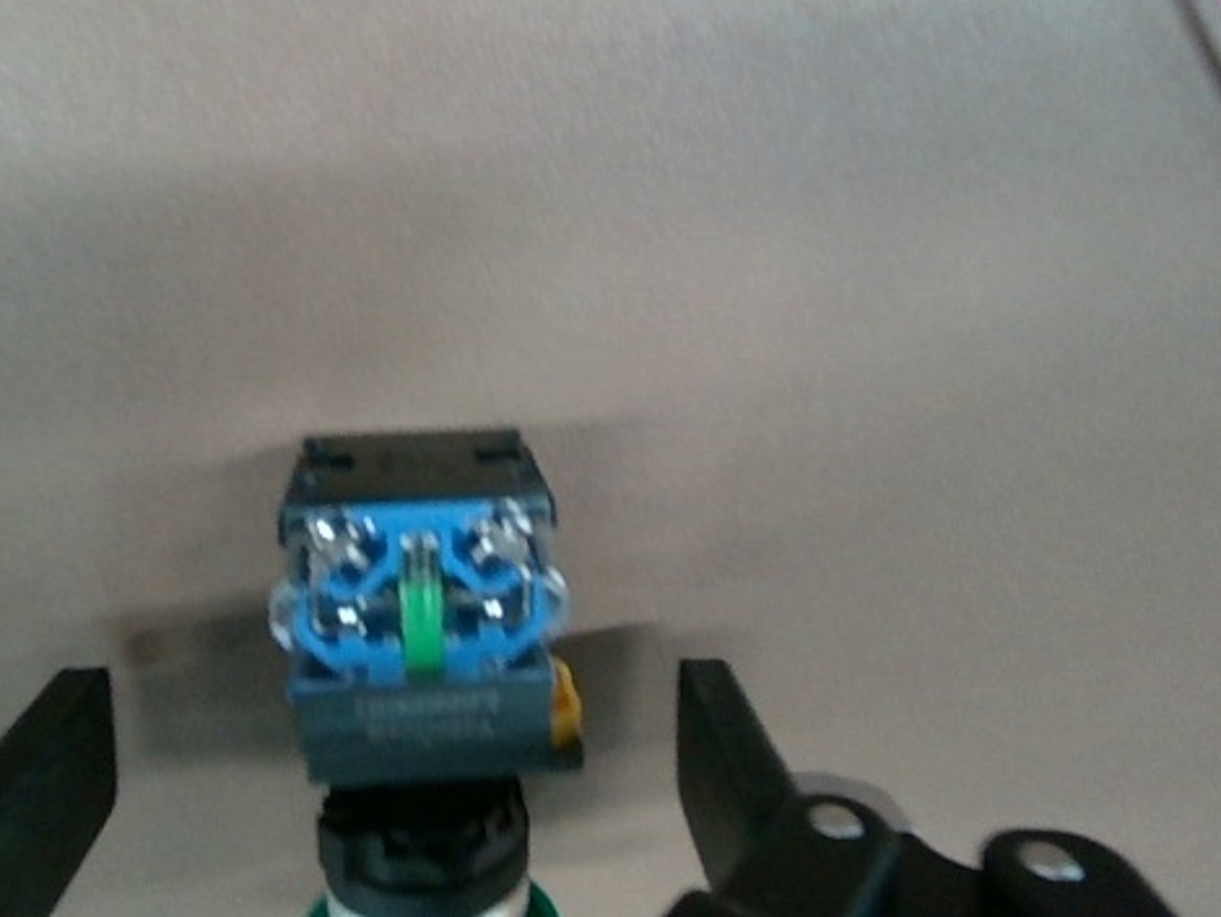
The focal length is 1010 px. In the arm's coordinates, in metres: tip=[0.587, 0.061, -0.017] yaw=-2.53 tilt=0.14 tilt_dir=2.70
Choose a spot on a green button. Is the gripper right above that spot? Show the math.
Green button: pixel (416, 648)
Going straight down, the gripper lands at: (399, 690)
Gap right in the image ≈ 0.003 m
Gap up in the image ≈ 0.027 m
Image right, in the arm's axes = (cos(yaw), sin(yaw)) = (cos(-2.53), sin(-2.53)) = (-0.819, -0.574)
Image up, in the arm's axes = (-sin(yaw), cos(yaw)) = (0.574, -0.819)
Move = gap right × image right + gap up × image up = 0.003 × (-0.819, -0.574) + 0.027 × (0.574, -0.819) = (0.013, -0.024) m
Target = tip + move = (0.587, 0.061) + (0.013, -0.024) = (0.600, 0.037) m
Length of the move = √(0.013² + (-0.024)²) = 0.027 m
Lined up (within 0.02 m)? 0.027 ≥ 0.02, so no
